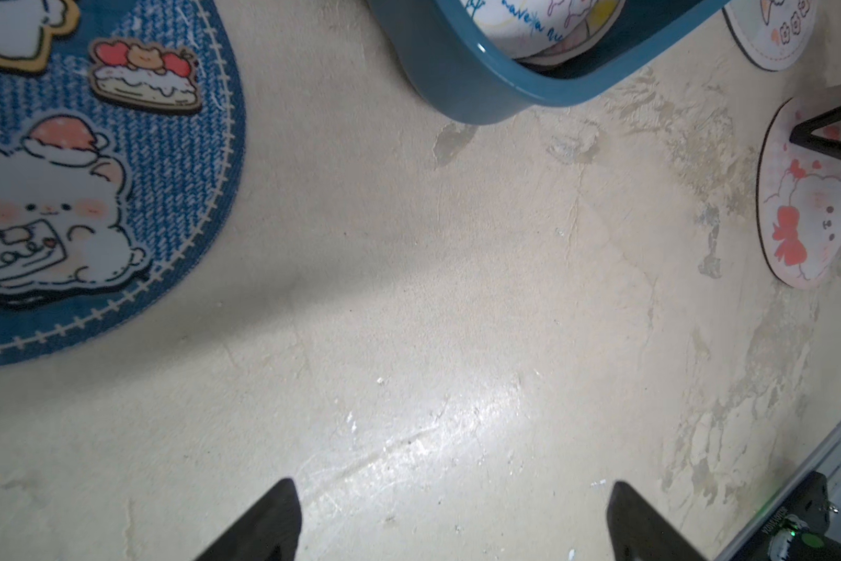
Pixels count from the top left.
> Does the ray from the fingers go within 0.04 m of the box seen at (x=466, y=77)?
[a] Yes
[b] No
b
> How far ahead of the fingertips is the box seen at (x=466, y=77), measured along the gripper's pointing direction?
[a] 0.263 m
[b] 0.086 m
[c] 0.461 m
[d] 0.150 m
b
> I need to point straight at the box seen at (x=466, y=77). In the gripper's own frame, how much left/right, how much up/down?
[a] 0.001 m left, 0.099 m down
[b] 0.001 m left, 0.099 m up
b
